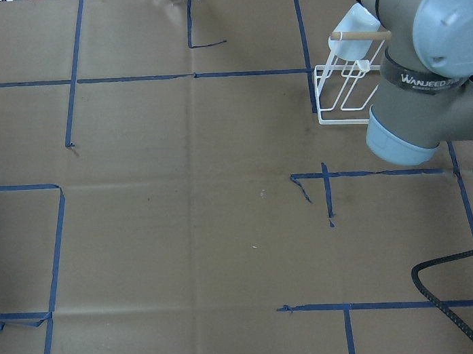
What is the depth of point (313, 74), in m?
0.953
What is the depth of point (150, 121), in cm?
94.4
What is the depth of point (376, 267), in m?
0.798
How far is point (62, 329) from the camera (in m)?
0.784
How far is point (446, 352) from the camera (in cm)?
74.0
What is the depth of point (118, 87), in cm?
98.0
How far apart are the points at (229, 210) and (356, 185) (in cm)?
23.7
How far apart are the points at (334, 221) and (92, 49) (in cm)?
61.7
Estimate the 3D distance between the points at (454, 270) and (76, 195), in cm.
67.2
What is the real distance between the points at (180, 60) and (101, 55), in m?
0.171
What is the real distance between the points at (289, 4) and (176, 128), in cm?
39.4
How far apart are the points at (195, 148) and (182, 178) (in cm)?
6.7
